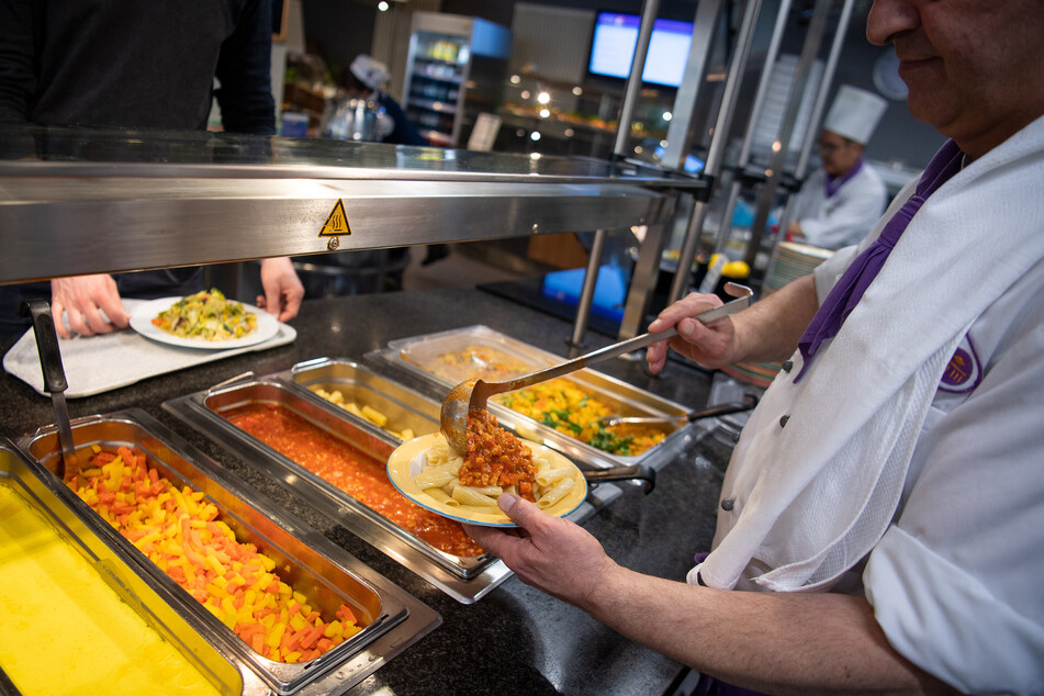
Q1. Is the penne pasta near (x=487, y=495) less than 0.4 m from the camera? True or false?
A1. False

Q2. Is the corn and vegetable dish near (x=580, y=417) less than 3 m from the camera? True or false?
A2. True

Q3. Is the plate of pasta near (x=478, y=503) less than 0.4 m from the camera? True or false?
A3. False

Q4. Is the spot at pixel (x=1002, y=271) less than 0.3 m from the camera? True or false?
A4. False

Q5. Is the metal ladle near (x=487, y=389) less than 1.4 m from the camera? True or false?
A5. True

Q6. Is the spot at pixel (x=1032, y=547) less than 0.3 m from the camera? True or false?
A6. False

